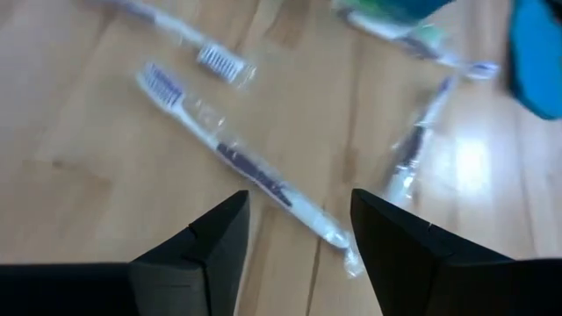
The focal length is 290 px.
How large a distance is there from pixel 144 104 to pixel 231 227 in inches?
5.34

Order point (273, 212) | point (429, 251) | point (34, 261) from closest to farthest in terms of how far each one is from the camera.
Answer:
point (429, 251) → point (34, 261) → point (273, 212)

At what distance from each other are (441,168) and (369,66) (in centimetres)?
11.3

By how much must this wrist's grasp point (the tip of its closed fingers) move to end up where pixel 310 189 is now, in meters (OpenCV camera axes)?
(0.011, 0.005, 0.095)

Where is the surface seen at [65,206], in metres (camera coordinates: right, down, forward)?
(-0.113, 0.027, 0.150)

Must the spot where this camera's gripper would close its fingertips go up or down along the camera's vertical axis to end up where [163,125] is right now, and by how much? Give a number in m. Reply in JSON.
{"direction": "up", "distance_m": 0.038}

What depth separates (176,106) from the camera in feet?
0.581

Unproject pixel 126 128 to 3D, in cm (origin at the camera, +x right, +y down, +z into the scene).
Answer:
(-9.2, -1.6, 17.2)

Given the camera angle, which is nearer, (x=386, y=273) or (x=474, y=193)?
(x=386, y=273)

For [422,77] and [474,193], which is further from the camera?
[422,77]

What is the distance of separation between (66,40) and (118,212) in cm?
11.1

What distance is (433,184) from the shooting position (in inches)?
9.73

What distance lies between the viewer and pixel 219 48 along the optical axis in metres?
0.200

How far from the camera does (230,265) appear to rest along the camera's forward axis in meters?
0.078

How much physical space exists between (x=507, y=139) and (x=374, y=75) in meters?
0.173

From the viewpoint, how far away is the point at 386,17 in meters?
0.276

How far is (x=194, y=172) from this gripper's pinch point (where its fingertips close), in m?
0.095

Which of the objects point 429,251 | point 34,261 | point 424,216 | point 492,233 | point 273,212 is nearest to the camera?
point 429,251

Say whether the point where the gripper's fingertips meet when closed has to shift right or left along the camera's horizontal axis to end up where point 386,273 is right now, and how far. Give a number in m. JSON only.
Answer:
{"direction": "right", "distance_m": 0.020}

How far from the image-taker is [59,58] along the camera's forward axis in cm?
17.0

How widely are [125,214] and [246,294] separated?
83mm

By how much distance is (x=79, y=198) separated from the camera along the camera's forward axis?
153mm

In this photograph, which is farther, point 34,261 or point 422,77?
point 422,77

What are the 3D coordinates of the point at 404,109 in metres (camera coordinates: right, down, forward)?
(0.114, -0.042, 0.261)

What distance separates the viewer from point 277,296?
17.5 centimetres

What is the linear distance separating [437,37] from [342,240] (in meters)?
0.234

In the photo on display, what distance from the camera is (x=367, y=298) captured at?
0.195m
